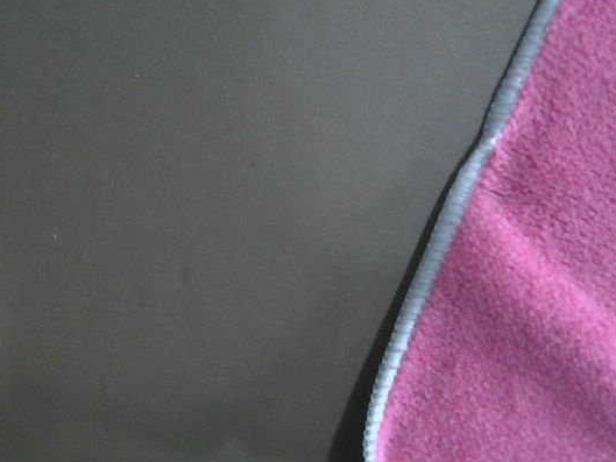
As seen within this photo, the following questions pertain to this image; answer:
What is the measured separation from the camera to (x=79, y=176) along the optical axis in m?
0.16

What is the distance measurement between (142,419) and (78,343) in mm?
29

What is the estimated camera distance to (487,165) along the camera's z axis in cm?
16.8

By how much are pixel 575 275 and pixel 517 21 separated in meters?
0.08

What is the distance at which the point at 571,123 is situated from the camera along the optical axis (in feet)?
0.56

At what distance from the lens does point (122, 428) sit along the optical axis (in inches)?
6.40

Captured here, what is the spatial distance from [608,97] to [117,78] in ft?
0.50

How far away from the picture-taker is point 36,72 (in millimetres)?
160

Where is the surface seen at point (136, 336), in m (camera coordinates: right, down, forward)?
(-0.050, 0.031, 0.163)

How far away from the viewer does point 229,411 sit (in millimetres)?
164

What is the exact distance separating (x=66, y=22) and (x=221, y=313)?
96mm

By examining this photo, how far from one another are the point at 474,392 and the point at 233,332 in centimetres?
7.7

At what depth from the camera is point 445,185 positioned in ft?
0.55

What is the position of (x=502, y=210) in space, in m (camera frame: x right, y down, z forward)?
(0.061, -0.007, 0.168)

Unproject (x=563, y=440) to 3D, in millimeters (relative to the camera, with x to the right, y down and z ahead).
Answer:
(81, 67, 168)

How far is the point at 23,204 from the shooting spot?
160 mm

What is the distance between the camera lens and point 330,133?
16.6cm
